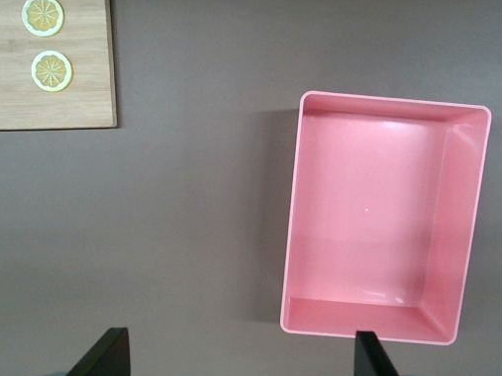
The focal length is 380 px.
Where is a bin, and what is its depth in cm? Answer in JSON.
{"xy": [392, 102], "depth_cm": 49.8}
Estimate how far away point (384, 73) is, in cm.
57.0
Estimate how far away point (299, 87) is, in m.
0.575
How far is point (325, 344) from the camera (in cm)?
62.7
